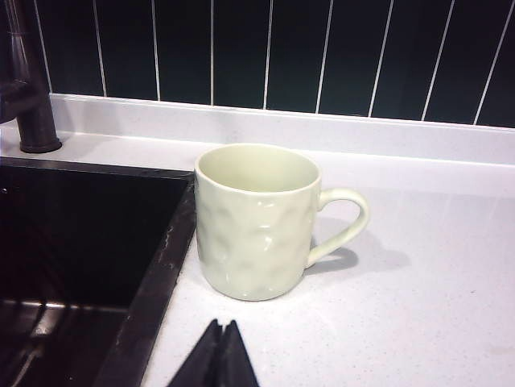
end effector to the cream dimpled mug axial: 5.1 in.
